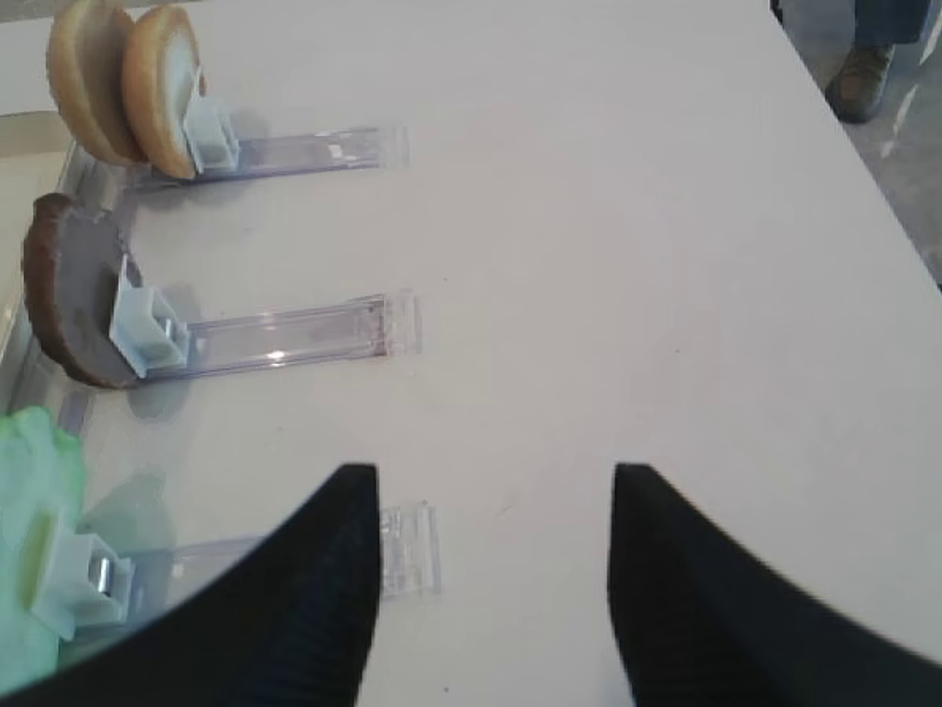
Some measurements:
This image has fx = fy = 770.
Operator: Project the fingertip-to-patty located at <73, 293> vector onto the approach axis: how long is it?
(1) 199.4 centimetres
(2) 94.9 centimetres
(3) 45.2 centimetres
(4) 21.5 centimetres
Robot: (4) 21.5 centimetres
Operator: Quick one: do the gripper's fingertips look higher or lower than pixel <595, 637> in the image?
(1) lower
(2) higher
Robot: (2) higher
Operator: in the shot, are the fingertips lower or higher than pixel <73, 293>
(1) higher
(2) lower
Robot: (2) lower
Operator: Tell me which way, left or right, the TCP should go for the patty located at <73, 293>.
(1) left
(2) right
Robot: (1) left
